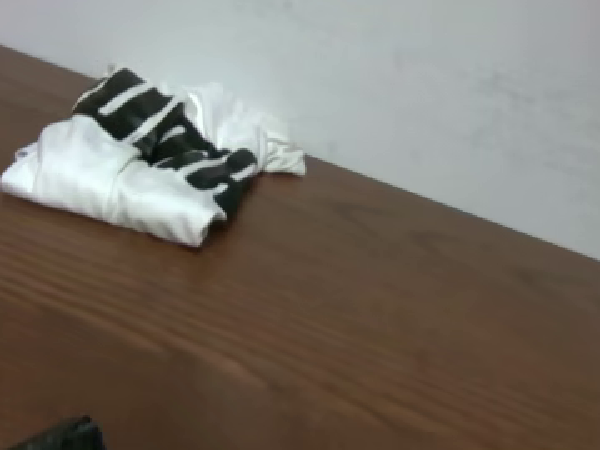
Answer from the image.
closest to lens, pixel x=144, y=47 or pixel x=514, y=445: Pixel x=514, y=445.
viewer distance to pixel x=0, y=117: 50.4 cm.
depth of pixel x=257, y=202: 50.0 cm.
